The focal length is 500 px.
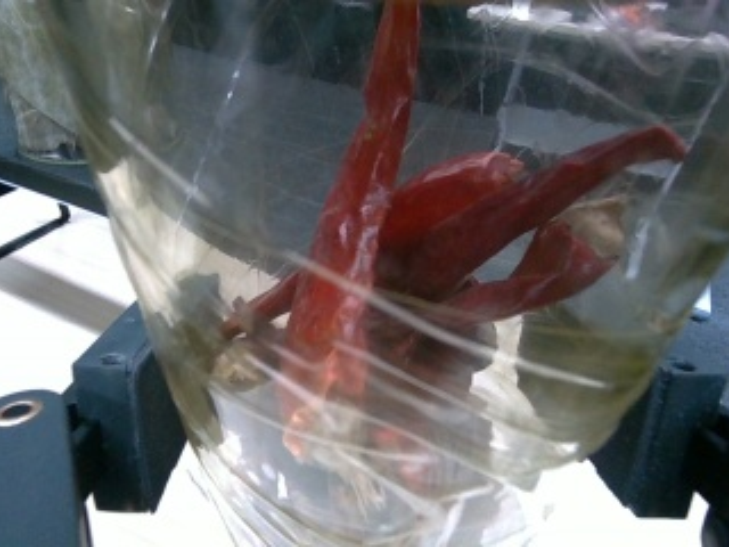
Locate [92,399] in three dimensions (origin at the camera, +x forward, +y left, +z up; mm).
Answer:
(67, 38, -18)

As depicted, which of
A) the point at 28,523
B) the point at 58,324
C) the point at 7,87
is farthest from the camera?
the point at 58,324

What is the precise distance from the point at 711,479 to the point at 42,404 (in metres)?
0.09

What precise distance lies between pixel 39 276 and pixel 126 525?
0.29 m

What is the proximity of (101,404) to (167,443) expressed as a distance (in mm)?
15

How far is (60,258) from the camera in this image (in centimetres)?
50.3

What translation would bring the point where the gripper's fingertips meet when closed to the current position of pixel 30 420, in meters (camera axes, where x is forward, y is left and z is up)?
(-0.054, 0.042, -0.012)

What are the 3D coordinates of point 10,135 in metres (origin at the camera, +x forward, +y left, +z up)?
(0.235, 0.179, 0.070)

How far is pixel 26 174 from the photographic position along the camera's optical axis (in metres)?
0.22

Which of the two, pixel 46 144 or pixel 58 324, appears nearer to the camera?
pixel 46 144

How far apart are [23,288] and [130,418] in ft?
1.63

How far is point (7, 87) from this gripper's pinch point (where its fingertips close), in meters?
0.20

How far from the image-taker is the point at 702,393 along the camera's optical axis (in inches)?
2.85

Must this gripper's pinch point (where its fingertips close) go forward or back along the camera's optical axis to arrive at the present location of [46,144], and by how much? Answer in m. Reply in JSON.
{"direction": "forward", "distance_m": 0.102}

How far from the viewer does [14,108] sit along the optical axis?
0.671 ft

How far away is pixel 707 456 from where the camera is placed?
72 mm

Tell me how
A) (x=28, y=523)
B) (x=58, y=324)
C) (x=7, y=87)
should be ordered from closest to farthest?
(x=28, y=523), (x=7, y=87), (x=58, y=324)

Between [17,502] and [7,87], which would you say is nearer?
[17,502]

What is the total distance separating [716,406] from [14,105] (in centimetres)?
25.7

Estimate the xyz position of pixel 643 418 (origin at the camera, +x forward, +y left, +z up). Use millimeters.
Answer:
(75, -41, -21)

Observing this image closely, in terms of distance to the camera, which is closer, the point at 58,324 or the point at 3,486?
the point at 3,486

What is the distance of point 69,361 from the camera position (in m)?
0.40

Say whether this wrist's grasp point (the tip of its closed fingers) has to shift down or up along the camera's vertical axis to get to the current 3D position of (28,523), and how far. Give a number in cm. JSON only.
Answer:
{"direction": "down", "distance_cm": 1.8}

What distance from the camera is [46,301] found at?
0.45m

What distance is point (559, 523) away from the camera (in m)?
0.34

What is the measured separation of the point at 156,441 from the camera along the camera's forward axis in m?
0.07
